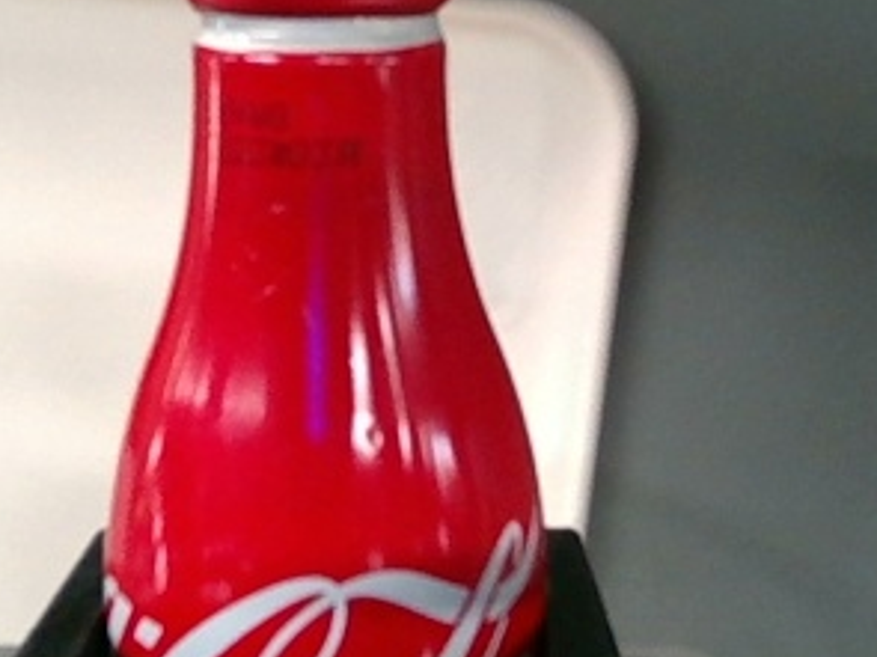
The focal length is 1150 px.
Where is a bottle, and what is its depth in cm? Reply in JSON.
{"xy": [325, 548], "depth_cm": 10.9}
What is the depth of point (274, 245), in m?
0.108
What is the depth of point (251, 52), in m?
0.106
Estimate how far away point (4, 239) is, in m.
0.342
